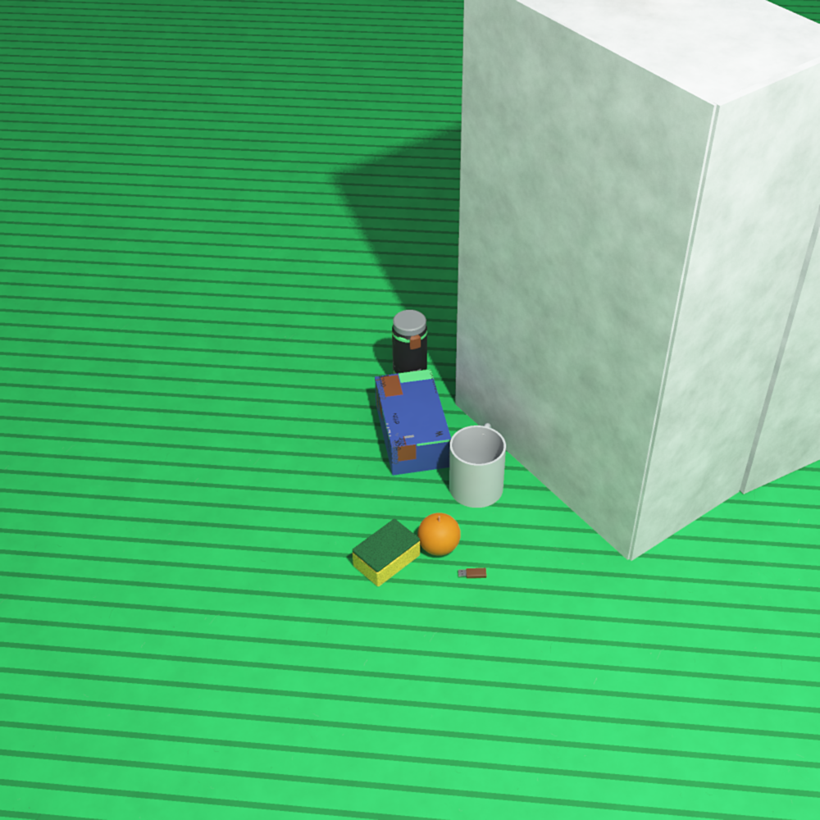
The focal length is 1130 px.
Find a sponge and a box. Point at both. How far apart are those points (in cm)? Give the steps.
Sponge: at (386, 552), depth ≈ 168.6 cm
Box: at (412, 422), depth ≈ 184.7 cm
Gap in the image plane ≈ 19.5 cm
Depth gap = 184.7 - 168.6 = 16.1 cm
Straight-line distance = √(gap in the image plane² + depth gap²) = √(19.5² + 16.1²) = 25.3 cm
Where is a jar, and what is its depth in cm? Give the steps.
Pixel: (409, 342)
Edge pixels: (409, 310), (409, 371)
Apparent size = 371 - 310 = 61 px
Physical size ≈ 10.6 cm
Distance from the camera = focal length × physical size / apparent size = 1130 × 10.6 / 61 = 196.4 cm
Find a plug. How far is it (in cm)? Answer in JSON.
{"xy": [472, 573], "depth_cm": 169.6}
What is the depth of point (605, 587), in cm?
168.4
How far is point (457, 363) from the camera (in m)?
1.906
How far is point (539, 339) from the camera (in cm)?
166.5
